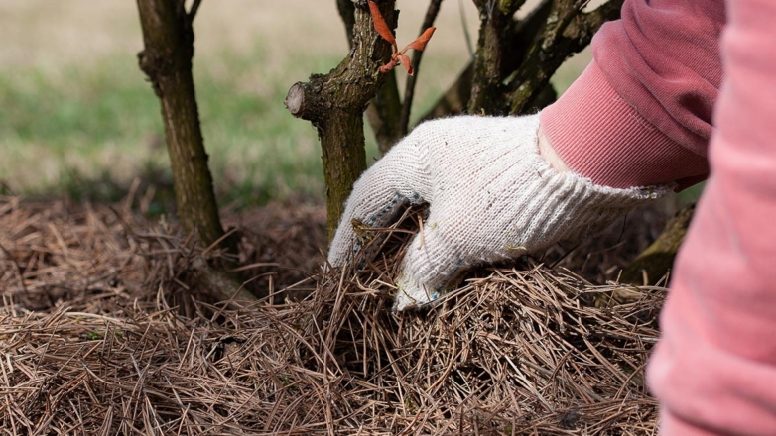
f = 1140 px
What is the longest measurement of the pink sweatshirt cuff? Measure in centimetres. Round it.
9

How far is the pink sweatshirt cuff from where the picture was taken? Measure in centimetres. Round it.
61

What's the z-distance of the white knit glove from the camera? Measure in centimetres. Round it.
63

